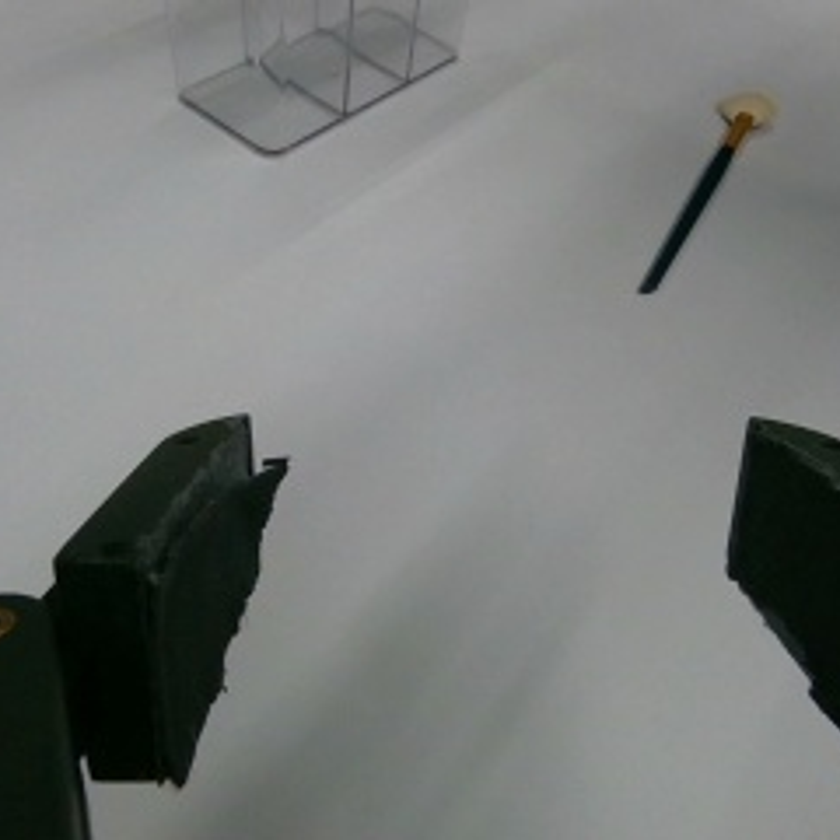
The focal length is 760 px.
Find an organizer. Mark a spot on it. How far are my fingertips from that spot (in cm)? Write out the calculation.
Where the fingertips would meet: pixel (495, 470), depth ≈ 11.4 cm
Organizer: pixel (302, 71), depth ≈ 28.8 cm
Ahead = object depth - fingertip depth = 28.8 - 11.4 = 17.4 cm
Right of the fingertips ≈ -5.8 cm
Down from the fingertips ≈ -14.0 cm
Total distance = sqrt(ahead^2 + right^2 + down^2) = sqrt(17.4^2 + (-5.8)^2 + (-14.0)^2) = 23.1 cm
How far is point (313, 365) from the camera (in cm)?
24.9
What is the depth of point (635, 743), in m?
0.195
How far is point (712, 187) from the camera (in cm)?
33.0
